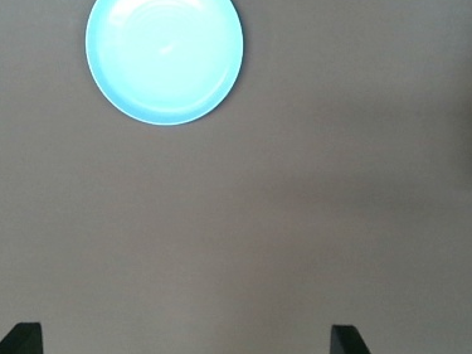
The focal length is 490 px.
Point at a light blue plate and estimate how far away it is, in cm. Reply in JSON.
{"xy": [164, 27], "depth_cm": 57.3}
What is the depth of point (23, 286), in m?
0.684
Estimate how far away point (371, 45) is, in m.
0.569
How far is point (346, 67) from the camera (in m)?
0.578
